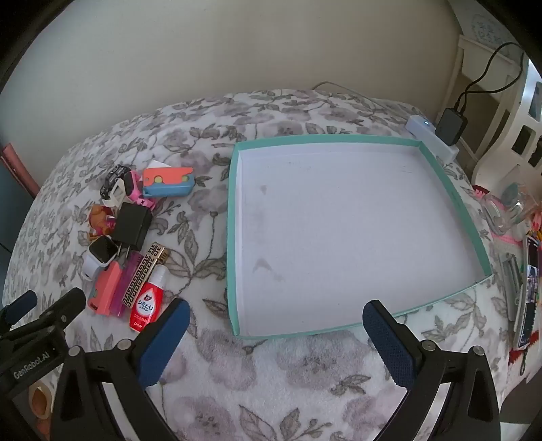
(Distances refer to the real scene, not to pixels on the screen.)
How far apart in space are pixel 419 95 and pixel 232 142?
1.705 ft

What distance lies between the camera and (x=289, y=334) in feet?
0.510

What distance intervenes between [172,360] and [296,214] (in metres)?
0.200

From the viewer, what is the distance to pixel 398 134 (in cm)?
29.8

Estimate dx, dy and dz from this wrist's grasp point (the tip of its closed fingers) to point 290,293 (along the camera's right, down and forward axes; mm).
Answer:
(13, 13, 56)

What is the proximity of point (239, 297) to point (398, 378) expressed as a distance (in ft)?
0.496

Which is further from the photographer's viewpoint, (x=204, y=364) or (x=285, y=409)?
(x=204, y=364)

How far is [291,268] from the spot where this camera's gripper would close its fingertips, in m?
0.070

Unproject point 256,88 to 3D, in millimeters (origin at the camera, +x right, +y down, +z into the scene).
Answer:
(-45, -377, 422)

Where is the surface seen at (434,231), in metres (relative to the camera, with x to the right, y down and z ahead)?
(0.198, -0.010, 0.203)

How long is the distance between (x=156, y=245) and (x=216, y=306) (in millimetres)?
96

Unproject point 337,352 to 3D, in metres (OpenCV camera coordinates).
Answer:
(0.055, 0.099, 0.158)

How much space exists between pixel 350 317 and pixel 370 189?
6.13 inches

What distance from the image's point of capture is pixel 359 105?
1.160 feet

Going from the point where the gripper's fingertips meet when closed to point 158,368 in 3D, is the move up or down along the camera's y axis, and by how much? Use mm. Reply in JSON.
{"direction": "down", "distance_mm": 18}

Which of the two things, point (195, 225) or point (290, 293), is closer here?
point (290, 293)

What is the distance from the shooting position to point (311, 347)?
162 millimetres

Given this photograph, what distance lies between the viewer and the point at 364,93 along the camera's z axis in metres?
0.400

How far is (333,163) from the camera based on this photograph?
0.260 meters

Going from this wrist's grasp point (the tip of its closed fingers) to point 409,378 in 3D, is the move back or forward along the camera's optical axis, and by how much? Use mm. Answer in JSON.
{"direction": "back", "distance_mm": 76}

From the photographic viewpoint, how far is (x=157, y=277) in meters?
0.188

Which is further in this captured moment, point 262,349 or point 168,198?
point 168,198

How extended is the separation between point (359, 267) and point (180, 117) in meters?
0.460

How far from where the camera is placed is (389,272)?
0.610 ft

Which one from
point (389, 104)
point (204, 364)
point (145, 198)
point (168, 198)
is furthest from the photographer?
point (389, 104)

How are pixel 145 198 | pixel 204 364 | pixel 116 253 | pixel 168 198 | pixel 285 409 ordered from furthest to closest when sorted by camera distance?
pixel 168 198 → pixel 145 198 → pixel 116 253 → pixel 204 364 → pixel 285 409

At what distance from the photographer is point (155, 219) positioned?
9.54 inches
